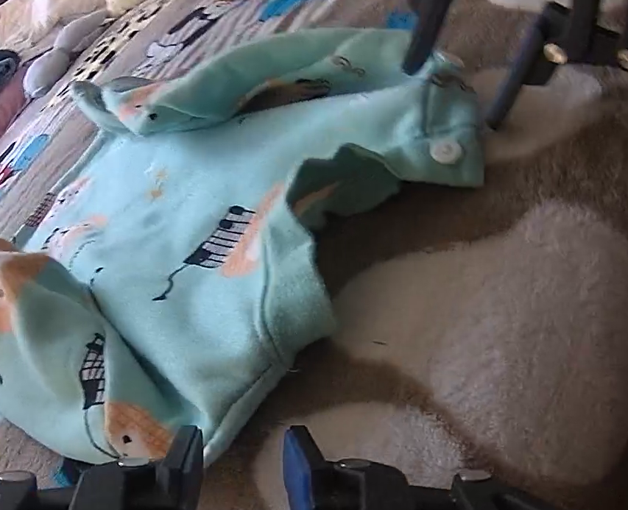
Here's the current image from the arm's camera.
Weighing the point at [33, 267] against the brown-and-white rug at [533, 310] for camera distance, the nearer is the brown-and-white rug at [533, 310].
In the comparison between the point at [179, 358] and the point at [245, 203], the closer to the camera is the point at [179, 358].
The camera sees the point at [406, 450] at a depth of sixteen centimetres.
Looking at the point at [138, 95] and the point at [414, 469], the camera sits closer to the point at [414, 469].
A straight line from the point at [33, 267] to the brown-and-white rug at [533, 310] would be twenty-two centimetres long.
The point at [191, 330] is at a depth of twenty centimetres.
